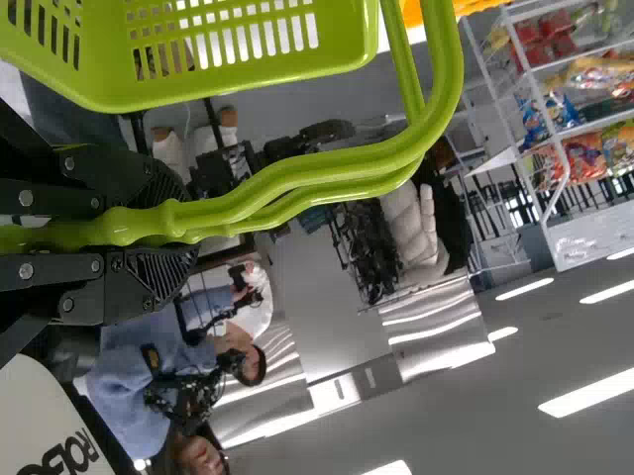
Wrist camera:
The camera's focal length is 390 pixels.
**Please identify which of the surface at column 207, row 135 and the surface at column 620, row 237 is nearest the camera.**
surface at column 620, row 237

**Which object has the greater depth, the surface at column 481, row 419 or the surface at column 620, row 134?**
surface at column 481, row 419

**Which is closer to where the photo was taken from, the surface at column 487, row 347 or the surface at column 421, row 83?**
surface at column 421, row 83

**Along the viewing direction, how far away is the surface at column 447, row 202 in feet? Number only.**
11.5

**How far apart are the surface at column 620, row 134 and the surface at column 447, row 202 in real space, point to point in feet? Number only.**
6.1

